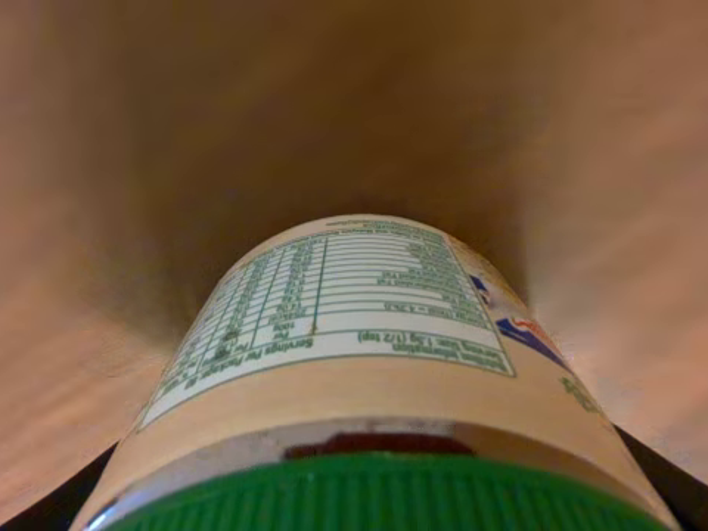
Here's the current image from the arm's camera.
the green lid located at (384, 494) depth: 4.5 cm
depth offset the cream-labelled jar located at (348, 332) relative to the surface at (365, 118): -2.7 cm
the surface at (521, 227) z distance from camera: 9.8 cm
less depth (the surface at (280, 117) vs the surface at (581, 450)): the surface at (581, 450)
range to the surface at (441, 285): 7.5 cm
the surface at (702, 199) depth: 9.6 cm
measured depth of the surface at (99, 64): 8.7 cm
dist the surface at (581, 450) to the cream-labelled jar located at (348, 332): 3.1 cm
